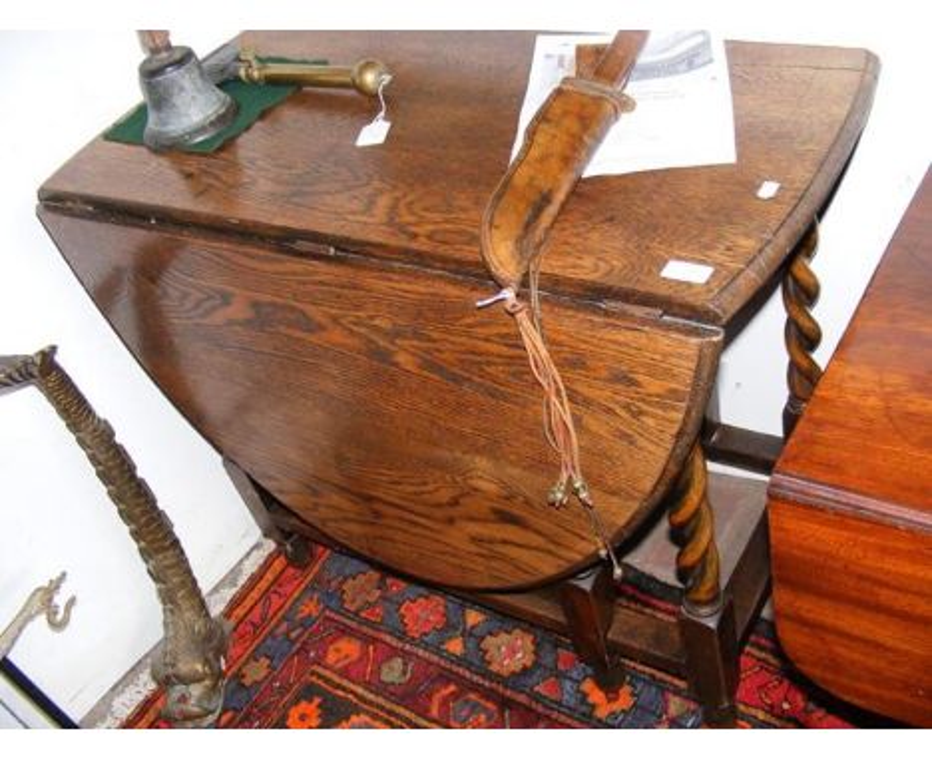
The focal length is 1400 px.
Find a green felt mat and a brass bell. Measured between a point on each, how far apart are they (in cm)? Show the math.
Green felt mat: pixel (239, 124), depth ≈ 196.9 cm
Brass bell: pixel (180, 96), depth ≈ 192.5 cm
Gap across the image ≈ 8.1 cm
Depth gap = 196.9 - 192.5 = 4.4 cm
Total distance = sqrt(gap across the image^2 + depth gap^2) = sqrt(8.1^2 + 4.4^2) = 9.2 cm
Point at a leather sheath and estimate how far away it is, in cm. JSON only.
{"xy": [554, 160], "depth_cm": 162.2}
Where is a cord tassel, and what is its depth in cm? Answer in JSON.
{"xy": [558, 423], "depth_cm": 162.5}
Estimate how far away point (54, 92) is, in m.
2.015
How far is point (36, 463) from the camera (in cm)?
212.4
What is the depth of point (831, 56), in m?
1.738
